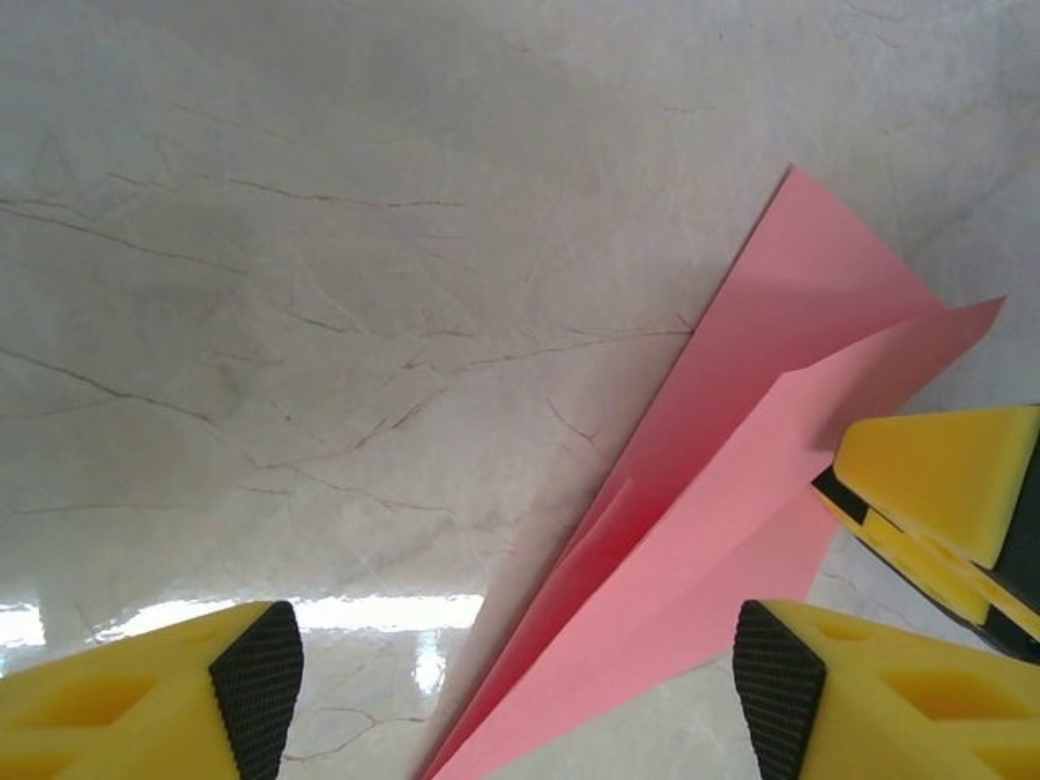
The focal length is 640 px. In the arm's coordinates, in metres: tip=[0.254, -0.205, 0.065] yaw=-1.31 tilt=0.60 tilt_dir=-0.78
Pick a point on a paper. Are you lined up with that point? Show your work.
Paper: at (766, 423)
Where the gripper would land, going straight down: (397, 528)
Error right in the image ≈ 0.085 m
Error up in the image ≈ 0.017 m
Image right, in the arm's axes = (cos(yaw), sin(yaw)) = (cos(-1.31), sin(-1.31)) = (0.258, -0.966)
Image up, in the arm's axes = (-sin(yaw), cos(yaw)) = (0.966, 0.258)
Move = error right × image right + error up × image up = 0.085 × (0.258, -0.966) + 0.017 × (0.966, 0.258) = (0.038, -0.078) m
Target = tip + move = (0.254, -0.205) + (0.038, -0.078) = (0.292, -0.283) m
Length of the move = √(0.038² + (-0.078)²) = 0.087 m
Lined up (within 0.02 m)? 0.087 ≥ 0.02, so no
